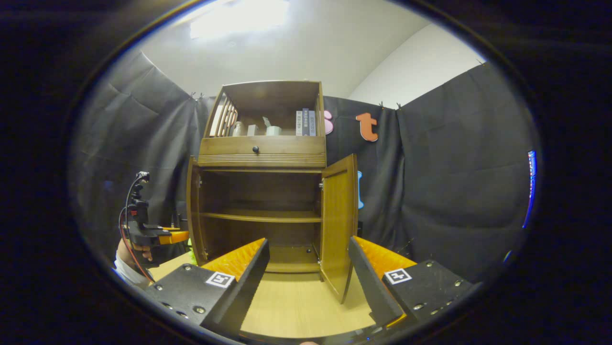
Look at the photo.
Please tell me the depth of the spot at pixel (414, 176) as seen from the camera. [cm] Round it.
around 95 centimeters
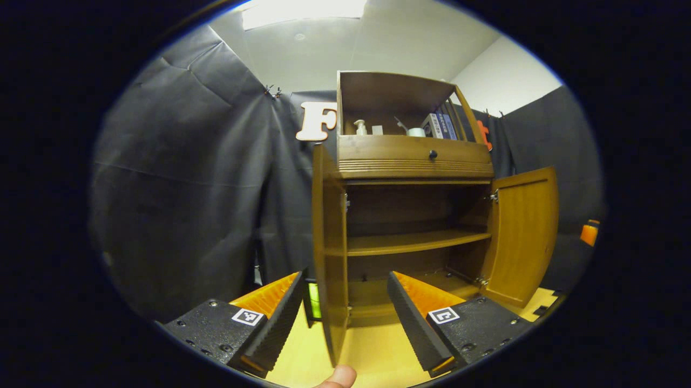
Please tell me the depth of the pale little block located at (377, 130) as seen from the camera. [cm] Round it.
around 72 centimeters
